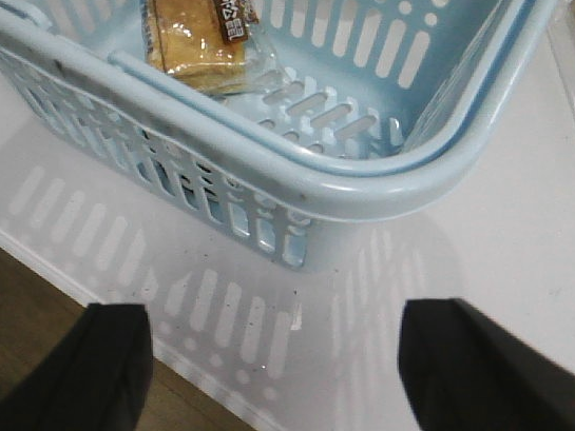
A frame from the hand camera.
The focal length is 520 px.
From the camera, how far is the spot at pixel (x=207, y=46)? No need to be exact. Spell it out.
Answer: Thirty-eight centimetres.
From the camera, how far is the basket seen at (x=372, y=176)? No need to be exact. Spell it out.
Answer: Eighteen centimetres.
From the camera, how far is the spot at pixel (x=45, y=310)? No need to be exact. Spell it out.
Answer: One hundred fourteen centimetres.
From the camera, how far is the spot at pixel (x=356, y=196)? No need to be exact. Spell it out.
Answer: Eighteen centimetres.
